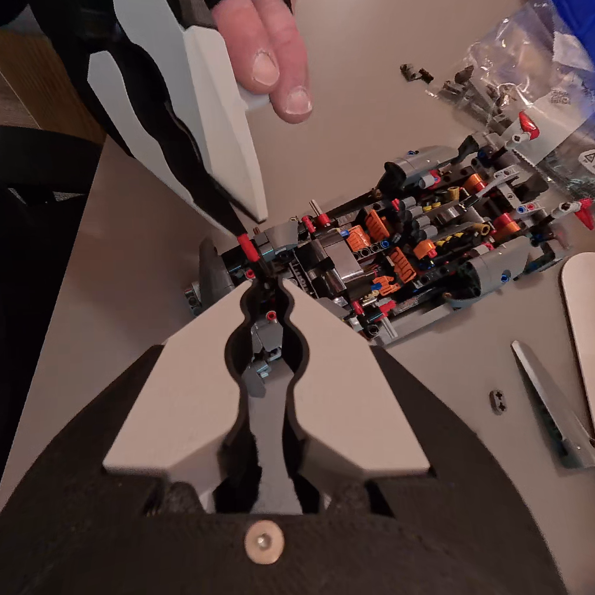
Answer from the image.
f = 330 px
<question>Does the grey panel at (549, 409) fall at a range of less than 20 cm from the camera?</question>
<answer>No</answer>
<question>what depth is the spot at (511, 256) at</question>
<answer>23.3 cm</answer>
<question>What's the depth of the spot at (10, 165) in this frame?</question>
<answer>42.3 cm</answer>
<question>Now find how far the grey panel at (549, 409) is from the spot at (357, 121).</question>
<answer>28.1 cm</answer>
<question>If I drew a straight line from the spot at (269, 305) to the spot at (231, 257), how long would it be?</question>
<answer>4.3 cm</answer>
